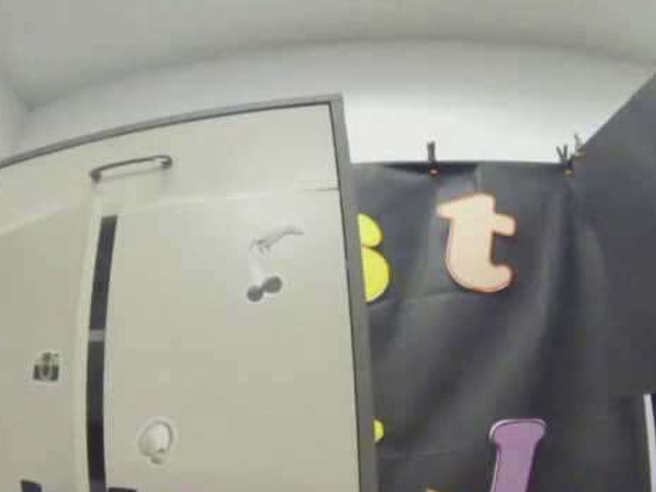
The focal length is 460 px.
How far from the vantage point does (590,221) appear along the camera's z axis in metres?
1.053

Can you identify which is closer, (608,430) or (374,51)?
(608,430)

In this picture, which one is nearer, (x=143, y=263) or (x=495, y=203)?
(x=143, y=263)

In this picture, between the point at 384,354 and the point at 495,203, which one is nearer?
the point at 384,354

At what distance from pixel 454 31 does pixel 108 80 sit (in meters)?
1.862

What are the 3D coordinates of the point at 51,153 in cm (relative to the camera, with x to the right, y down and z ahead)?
(-40.9, -17.7, 58.3)

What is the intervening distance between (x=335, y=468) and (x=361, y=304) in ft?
0.599

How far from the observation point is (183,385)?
40.4cm

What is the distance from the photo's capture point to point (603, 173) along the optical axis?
1.005 metres

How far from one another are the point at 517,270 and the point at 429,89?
1.164m

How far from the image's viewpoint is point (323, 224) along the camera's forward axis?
488 millimetres

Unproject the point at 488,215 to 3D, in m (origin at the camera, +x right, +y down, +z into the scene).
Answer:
(0.411, -0.099, 1.120)

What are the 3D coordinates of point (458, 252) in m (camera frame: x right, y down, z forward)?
(0.315, 0.010, 1.064)

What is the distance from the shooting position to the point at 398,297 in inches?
39.94

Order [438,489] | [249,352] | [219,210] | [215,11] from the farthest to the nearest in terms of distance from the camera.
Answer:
1. [215,11]
2. [438,489]
3. [219,210]
4. [249,352]

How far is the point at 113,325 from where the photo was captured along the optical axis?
1.436 feet

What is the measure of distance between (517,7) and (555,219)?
1551 millimetres

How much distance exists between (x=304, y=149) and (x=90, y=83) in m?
2.282

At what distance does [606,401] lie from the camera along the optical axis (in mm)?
830

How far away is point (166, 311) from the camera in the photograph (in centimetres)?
44.4

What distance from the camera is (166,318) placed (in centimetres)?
44.0

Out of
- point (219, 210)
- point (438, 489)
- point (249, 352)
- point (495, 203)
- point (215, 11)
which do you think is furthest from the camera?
point (215, 11)

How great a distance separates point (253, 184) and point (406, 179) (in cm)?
79.0
